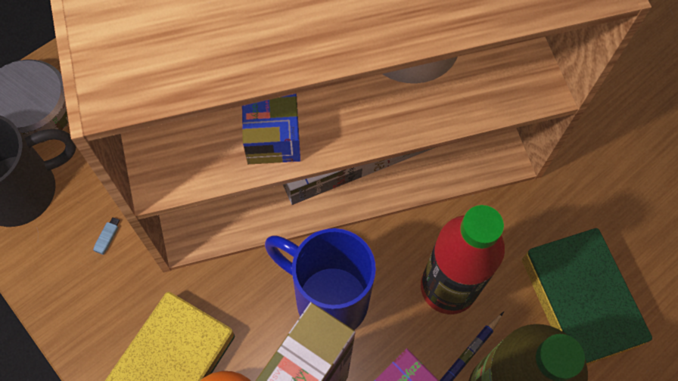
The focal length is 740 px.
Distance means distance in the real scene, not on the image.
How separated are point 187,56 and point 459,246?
24.8 cm

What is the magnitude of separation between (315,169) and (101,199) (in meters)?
0.258

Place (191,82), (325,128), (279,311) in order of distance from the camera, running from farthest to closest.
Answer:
1. (279,311)
2. (325,128)
3. (191,82)

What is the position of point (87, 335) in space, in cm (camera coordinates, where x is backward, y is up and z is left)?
(-68.0, -13.3, 23.0)

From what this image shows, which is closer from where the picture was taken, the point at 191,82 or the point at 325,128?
the point at 191,82

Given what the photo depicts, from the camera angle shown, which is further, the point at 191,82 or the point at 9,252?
the point at 9,252

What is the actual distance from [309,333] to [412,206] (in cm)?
26.3

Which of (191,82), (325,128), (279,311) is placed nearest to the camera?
(191,82)

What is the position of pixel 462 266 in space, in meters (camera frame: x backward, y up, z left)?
(-0.578, -0.059, -0.096)

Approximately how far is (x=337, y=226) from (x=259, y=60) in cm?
27.6

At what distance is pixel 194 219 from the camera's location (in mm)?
719

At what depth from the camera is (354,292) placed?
69.6cm

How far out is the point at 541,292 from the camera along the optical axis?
0.686m

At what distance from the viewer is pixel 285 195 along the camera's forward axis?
2.396ft

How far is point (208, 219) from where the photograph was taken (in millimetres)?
719

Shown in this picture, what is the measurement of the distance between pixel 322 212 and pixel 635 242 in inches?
12.04

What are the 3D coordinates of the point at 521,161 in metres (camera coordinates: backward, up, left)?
(-0.749, 0.029, -0.184)

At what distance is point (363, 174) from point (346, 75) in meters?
0.269

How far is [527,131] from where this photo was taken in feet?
2.422

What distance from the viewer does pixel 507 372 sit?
54.3cm

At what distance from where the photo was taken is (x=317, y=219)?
0.721 m

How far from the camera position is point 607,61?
55.4cm

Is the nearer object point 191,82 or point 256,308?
point 191,82
